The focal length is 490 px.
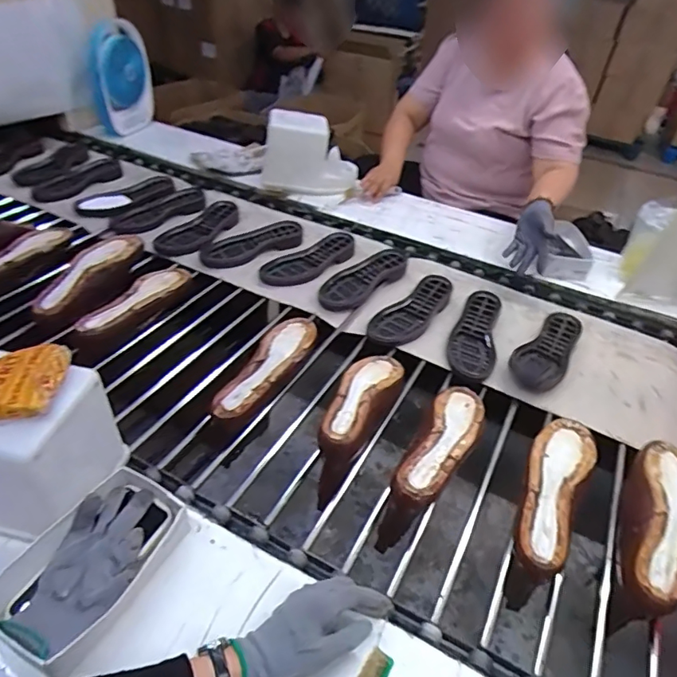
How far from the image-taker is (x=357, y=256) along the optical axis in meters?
1.175

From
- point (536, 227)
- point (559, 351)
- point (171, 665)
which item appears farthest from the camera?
point (536, 227)

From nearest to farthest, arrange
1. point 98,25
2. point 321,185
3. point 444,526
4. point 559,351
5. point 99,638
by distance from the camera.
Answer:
point 99,638, point 444,526, point 559,351, point 321,185, point 98,25

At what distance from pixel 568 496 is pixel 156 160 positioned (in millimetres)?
1409

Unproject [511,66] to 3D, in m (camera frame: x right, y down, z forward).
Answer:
(0.499, -0.783, 1.423)

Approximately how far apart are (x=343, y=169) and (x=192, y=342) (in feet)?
2.383

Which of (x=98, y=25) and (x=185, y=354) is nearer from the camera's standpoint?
(x=185, y=354)

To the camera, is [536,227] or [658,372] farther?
[536,227]

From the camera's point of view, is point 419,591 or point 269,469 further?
point 269,469

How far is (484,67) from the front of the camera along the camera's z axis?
4.777 feet

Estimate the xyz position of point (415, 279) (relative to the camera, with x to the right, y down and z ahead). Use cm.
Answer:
(17.1, -13.1, 110.2)

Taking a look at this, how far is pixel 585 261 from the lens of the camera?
1.106 metres

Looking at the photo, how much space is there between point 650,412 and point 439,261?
56.1cm

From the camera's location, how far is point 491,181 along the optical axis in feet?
4.759

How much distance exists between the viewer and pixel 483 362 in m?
0.927

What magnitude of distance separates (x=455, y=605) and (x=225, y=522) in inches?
14.66

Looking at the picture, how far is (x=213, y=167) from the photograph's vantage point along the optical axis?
1.495m

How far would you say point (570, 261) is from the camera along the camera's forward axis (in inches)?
43.91

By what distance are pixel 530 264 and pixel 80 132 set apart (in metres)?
1.444

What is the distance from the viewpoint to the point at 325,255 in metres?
1.160

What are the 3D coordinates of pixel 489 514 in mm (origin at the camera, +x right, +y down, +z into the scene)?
(264, 309, 866)

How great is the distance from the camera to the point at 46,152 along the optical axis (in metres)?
1.489

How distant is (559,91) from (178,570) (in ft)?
4.390
